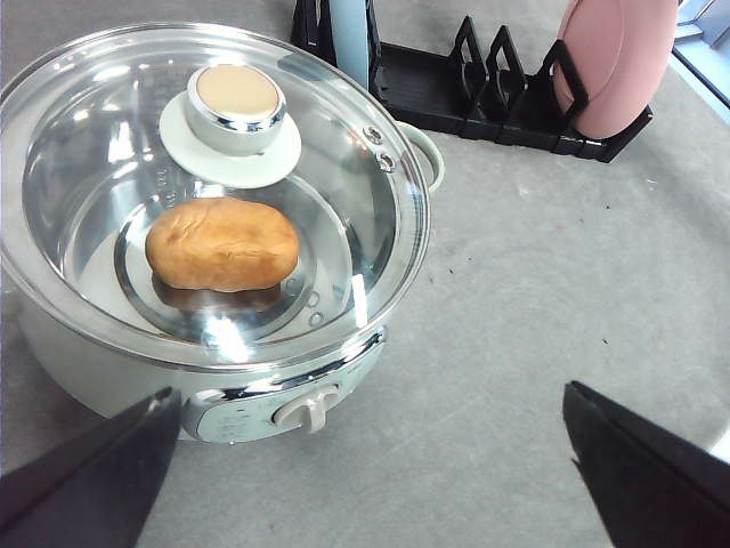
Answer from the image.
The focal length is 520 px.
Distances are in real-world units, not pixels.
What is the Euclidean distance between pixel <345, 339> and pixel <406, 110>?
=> About 0.358 meters.
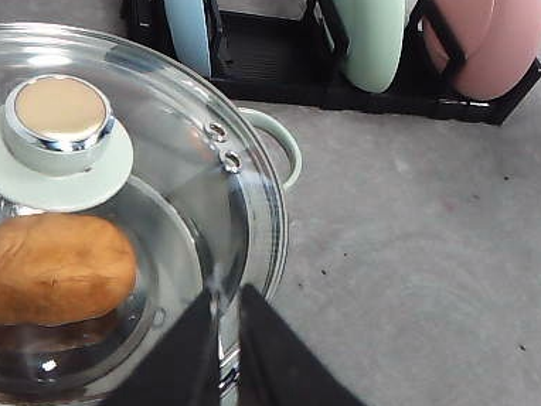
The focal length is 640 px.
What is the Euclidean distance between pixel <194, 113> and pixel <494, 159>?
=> About 0.390 meters.
